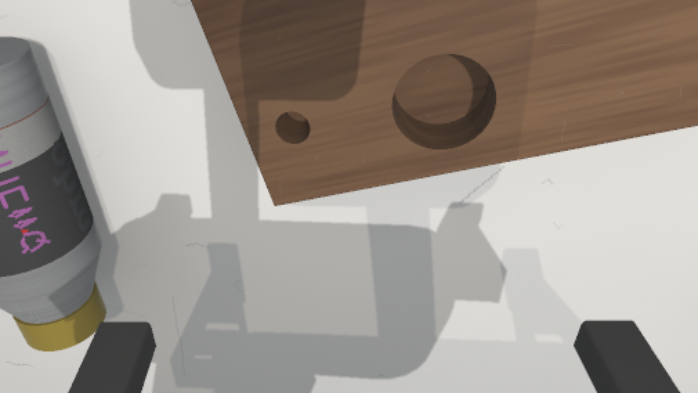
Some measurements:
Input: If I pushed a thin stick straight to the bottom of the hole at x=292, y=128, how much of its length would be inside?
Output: Approximately 1.5cm
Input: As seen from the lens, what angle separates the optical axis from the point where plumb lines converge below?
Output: Approximately 33 degrees
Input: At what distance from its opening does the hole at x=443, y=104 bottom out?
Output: Approximately 1.6cm
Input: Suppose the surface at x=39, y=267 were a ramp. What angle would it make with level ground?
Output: Approximately 42 degrees
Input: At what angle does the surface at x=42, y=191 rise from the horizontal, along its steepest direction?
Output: Approximately 66 degrees
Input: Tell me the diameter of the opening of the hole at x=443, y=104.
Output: Approximately 2.6cm
